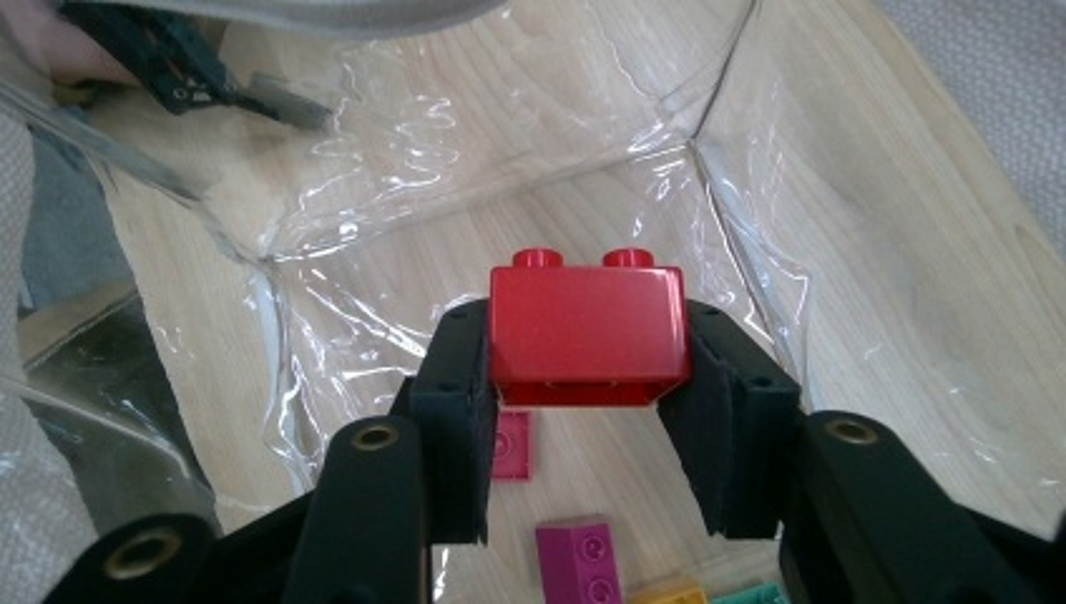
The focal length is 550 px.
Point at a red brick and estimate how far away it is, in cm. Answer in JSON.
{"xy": [587, 330], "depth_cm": 9.1}
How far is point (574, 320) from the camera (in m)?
0.091
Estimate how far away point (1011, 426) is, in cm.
25.1
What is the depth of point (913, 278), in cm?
26.7
